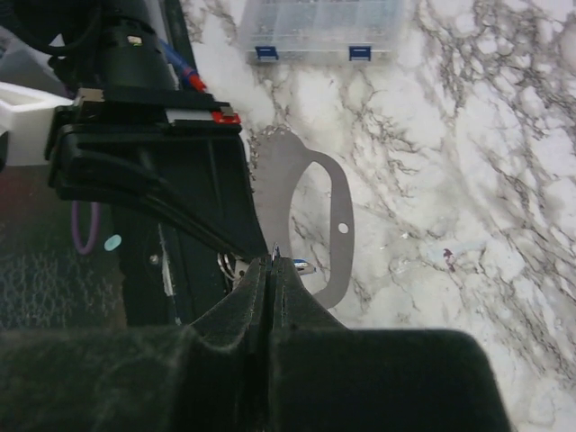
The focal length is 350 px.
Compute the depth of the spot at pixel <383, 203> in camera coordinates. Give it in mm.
395 millimeters.
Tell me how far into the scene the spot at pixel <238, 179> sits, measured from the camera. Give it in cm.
22.9 centimeters.
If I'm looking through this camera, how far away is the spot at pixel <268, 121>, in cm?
45.5 centimeters.
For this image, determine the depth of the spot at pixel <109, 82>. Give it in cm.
19.4 centimeters.
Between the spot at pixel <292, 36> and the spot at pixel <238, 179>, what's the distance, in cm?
30.4 centimeters.
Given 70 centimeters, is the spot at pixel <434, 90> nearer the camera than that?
Yes.
